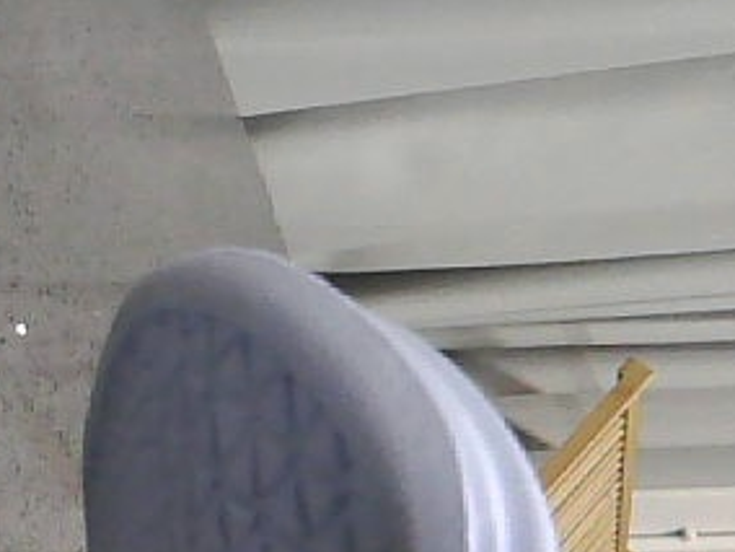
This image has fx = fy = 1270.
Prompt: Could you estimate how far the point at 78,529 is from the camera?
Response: 52.7 cm.

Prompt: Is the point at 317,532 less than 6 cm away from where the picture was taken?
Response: No.

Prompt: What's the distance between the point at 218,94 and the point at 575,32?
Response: 22.4 cm.

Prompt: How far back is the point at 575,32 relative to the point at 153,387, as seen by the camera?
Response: 62.0 cm.

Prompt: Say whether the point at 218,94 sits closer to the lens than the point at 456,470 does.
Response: No.

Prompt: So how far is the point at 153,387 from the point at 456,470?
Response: 7.7 cm.

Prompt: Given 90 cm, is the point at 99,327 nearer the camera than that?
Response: Yes.

